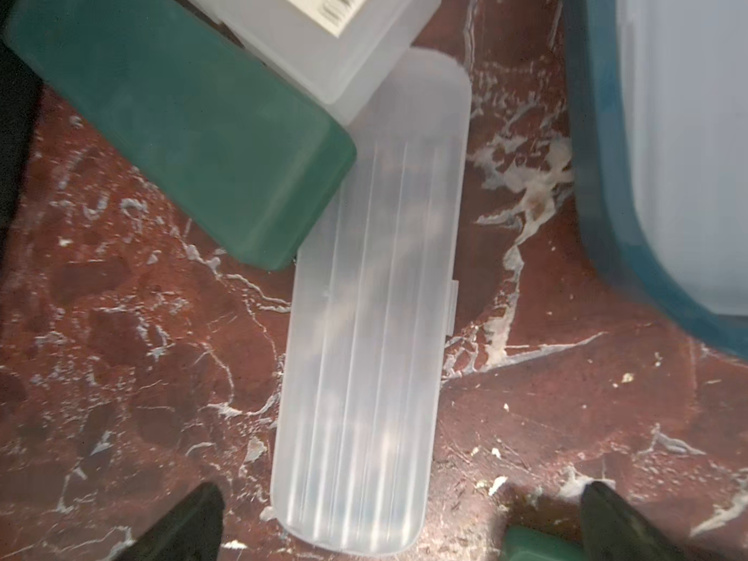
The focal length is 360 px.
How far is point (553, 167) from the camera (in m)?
0.177
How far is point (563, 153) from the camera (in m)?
0.176
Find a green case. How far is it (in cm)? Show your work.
Pixel: (226, 137)
Edges: (129, 160), (221, 35)
Apparent size = √((221 − 129)² + (160 − 35)²) = 155 px
Actual size ≈ 6.8 cm
Distance from the camera = focal length × actual size ÷ apparent size = 360 × 6.8 ÷ 155 = 15.8 cm
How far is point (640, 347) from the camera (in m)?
0.170
